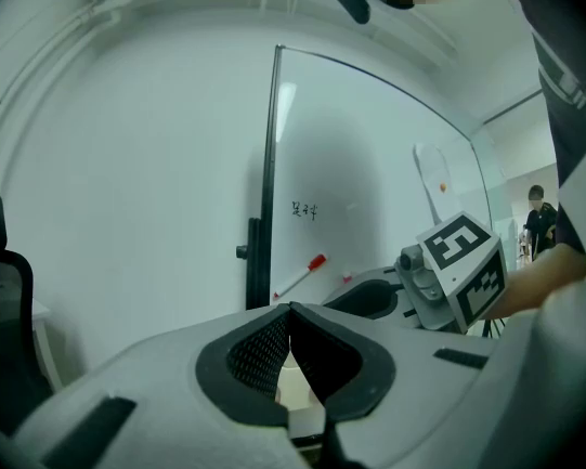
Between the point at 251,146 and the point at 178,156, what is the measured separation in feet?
0.464

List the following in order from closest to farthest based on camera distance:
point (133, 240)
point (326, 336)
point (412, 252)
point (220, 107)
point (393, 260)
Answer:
point (326, 336) → point (412, 252) → point (133, 240) → point (220, 107) → point (393, 260)

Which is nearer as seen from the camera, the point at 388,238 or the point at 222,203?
the point at 222,203

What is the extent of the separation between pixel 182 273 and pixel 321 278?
23.7 cm

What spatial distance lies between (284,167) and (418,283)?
26.8cm

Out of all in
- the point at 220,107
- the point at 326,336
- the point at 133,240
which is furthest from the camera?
the point at 220,107

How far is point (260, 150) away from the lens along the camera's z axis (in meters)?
0.280

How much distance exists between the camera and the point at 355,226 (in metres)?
0.317

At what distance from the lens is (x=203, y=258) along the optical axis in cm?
24.4

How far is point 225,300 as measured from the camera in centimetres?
24.8

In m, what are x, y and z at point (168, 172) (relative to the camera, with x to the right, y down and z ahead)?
(-0.224, -0.109, 0.236)

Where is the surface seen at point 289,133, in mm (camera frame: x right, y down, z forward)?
(-5, -204, 296)

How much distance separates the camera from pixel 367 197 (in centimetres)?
33.2

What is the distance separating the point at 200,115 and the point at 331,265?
0.399m

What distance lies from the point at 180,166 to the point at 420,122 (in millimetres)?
766

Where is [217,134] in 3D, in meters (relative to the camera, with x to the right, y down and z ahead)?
(-0.145, -0.191, 0.262)

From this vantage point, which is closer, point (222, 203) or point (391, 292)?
point (391, 292)

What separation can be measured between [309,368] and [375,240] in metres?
0.300

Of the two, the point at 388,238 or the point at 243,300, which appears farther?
the point at 388,238

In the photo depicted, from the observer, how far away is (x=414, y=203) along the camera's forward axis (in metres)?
0.374

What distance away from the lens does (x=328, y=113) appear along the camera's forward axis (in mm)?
328

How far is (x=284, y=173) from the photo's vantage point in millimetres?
287

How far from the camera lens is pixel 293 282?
0.272m
